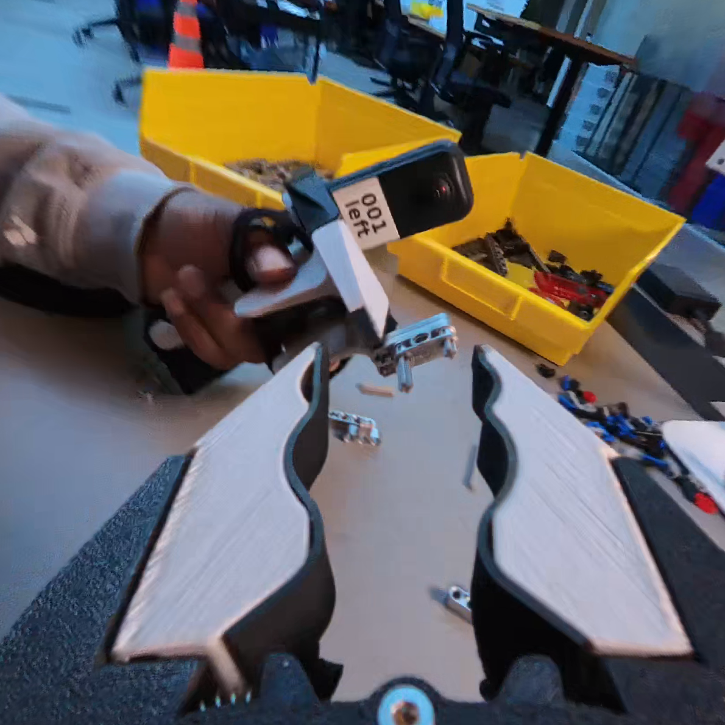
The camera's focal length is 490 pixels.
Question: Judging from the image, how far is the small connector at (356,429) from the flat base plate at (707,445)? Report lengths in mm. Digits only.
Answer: 294

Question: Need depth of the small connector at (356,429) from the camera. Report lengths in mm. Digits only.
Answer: 297

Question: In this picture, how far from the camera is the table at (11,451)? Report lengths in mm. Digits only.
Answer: 247

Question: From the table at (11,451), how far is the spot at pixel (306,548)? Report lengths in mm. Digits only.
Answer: 233

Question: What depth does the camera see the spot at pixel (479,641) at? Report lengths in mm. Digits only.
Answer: 202

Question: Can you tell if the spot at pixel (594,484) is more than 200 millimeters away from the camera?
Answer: No

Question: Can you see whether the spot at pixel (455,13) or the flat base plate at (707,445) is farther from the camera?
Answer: spot at pixel (455,13)

